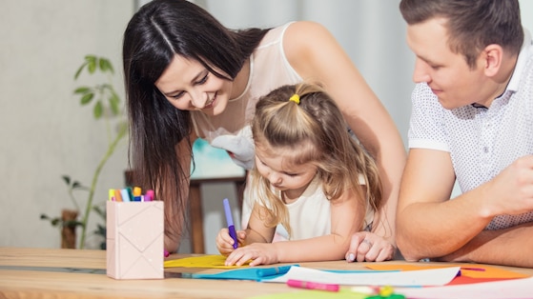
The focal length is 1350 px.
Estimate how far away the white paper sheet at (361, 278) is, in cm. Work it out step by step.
Opposite edges: (264, 280), (451, 280)
Physical size parallel to the image plane ≈ 25.3 cm
Size in pixels = 451 - 264 = 187 px
Distance = focal length * physical size / size in pixels = 1350 * 25.3 / 187 = 182.6 cm
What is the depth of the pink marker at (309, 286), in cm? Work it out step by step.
Opposite edges: (285, 282), (340, 288)
Physical size parallel to the image plane ≈ 6.9 cm
Size in pixels = sqrt((340 - 285)^2 + (288 - 282)^2) = 55 px
Distance = focal length * physical size / size in pixels = 1350 * 6.9 / 55 = 169.4 cm
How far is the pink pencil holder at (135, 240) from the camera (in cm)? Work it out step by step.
Opposite edges: (135, 201), (135, 279)
Physical size parallel to the image plane ≈ 10.9 cm
Size in pixels = 279 - 201 = 78 px
Distance = focal length * physical size / size in pixels = 1350 * 10.9 / 78 = 188.7 cm
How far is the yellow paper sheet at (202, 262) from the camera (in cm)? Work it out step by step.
Opposite edges: (163, 262), (250, 262)
Physical size parallel to the image plane ≈ 13.6 cm
Size in pixels = 250 - 163 = 87 px
Distance = focal length * physical size / size in pixels = 1350 * 13.6 / 87 = 211.0 cm
